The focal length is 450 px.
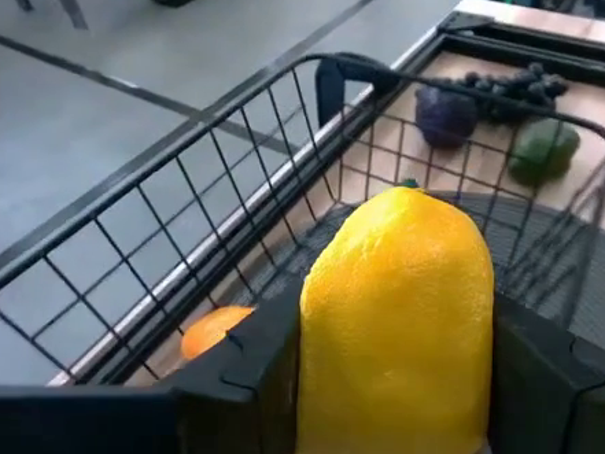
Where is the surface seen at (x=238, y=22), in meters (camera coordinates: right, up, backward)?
(-0.369, 1.193, -2.635)

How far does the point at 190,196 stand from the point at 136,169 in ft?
1.005

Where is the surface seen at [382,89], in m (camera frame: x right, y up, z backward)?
(0.089, 0.152, -0.483)

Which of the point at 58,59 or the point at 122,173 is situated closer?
the point at 122,173

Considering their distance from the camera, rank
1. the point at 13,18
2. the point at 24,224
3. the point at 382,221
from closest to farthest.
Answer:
the point at 382,221 → the point at 24,224 → the point at 13,18

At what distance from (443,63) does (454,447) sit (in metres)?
0.544

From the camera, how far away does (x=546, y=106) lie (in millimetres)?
423

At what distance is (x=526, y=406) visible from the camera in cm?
7.0

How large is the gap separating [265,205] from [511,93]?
0.897 ft

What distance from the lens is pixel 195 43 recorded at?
2497 millimetres

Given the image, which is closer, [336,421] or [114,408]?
[114,408]

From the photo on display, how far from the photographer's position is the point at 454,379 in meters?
0.078

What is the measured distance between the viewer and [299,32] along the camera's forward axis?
247.8 cm

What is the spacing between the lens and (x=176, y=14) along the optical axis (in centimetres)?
280.1

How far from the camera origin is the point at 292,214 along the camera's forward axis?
394 millimetres

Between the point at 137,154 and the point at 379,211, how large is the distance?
1912mm

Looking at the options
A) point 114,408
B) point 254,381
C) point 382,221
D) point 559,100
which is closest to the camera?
point 114,408

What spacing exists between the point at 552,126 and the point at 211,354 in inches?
15.64

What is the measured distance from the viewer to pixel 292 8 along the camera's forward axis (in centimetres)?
270.5

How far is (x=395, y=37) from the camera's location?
2.314 meters

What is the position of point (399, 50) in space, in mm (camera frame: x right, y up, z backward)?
(499, 904, -2218)

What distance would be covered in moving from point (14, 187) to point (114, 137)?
40.6 centimetres

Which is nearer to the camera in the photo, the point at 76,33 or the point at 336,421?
the point at 336,421
